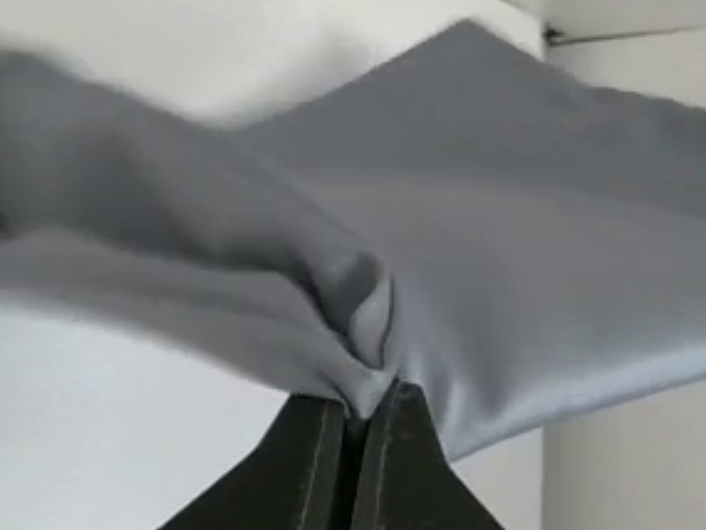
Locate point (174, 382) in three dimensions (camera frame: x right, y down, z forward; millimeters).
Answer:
(-102, 68, 563)

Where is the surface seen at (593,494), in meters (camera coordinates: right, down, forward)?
(0.250, 0.238, 0.995)

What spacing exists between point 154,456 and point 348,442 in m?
0.460

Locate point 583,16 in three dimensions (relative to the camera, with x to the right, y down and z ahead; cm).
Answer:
(22.2, -23.9, 93.2)

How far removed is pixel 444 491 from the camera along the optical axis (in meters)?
0.097

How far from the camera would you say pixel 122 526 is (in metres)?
0.534

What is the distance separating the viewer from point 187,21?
1.881ft

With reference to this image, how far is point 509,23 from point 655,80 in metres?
0.180

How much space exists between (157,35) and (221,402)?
0.718 feet

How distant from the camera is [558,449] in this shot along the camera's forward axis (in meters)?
1.018

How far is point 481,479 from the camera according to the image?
0.862 meters

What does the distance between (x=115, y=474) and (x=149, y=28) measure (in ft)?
0.808

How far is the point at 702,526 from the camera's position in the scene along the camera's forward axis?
92.9 cm

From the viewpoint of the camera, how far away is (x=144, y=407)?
1.792 feet

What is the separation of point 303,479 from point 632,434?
3.060 ft

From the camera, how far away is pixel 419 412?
0.125 m

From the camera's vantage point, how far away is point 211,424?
0.589 meters
